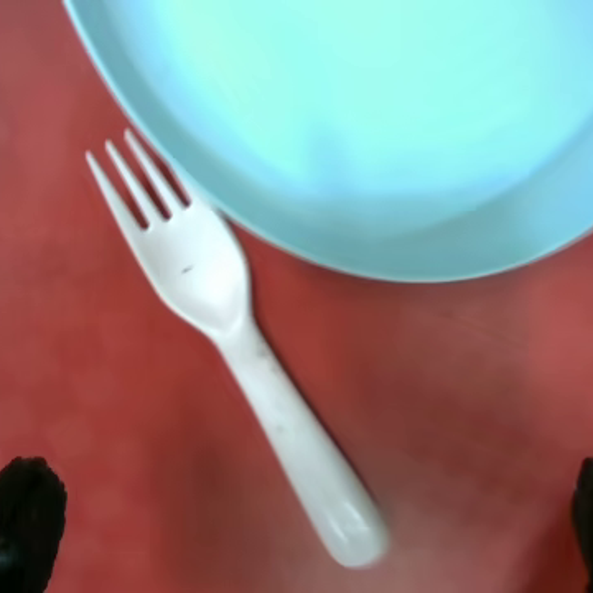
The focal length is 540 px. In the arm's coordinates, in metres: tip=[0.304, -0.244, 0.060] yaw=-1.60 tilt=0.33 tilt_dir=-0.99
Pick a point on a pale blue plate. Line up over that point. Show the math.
Pale blue plate: pixel (419, 134)
Going straight down, the gripper lands at: (257, 359)
Error right in the image ≈ 0.047 m
Error up in the image ≈ 0.062 m
Image right, in the arm's axes = (cos(yaw), sin(yaw)) = (cos(-1.60), sin(-1.60)) = (-0.029, -1.000)
Image up, in the arm's axes = (-sin(yaw), cos(yaw)) = (1.000, -0.029)
Move = error right × image right + error up × image up = 0.047 × (-0.029, -1.000) + 0.062 × (1.000, -0.029) = (0.061, -0.049) m
New position = tip + move = (0.304, -0.244) + (0.061, -0.049) = (0.365, -0.293) m
Distance to move = √(0.061² + (-0.049)²) = 0.078 m
Lined up before the move (within 0.02 m)? 0.078 ≥ 0.02, so no
